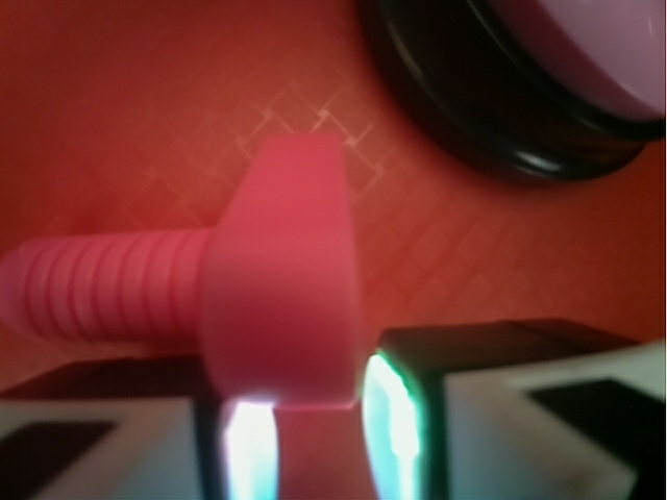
- Point (233, 97) is how far from the camera? In mm, please.
- About 75 mm
- Compute the depth of point (286, 27) in camera coordinates. In mm, please.
- About 76 mm
- At what distance from the camera does point (305, 459) appear? In mm, please.
- About 82 mm
- Please report the distance between the lens and point (454, 302). In mm, please.
- About 87 mm
- Let me know whether point (632, 248) is farther from the camera than 50 mm.
- Yes
